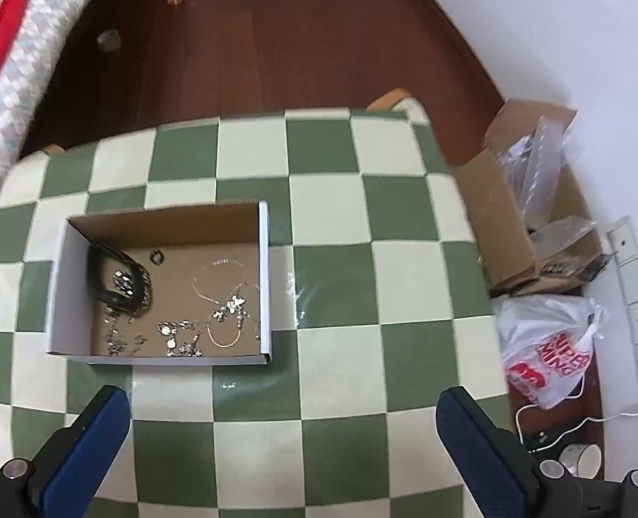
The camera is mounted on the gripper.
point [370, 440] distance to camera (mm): 294
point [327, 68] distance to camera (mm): 1075
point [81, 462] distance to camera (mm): 67
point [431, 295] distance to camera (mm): 348
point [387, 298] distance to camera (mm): 343
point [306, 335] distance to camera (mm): 323
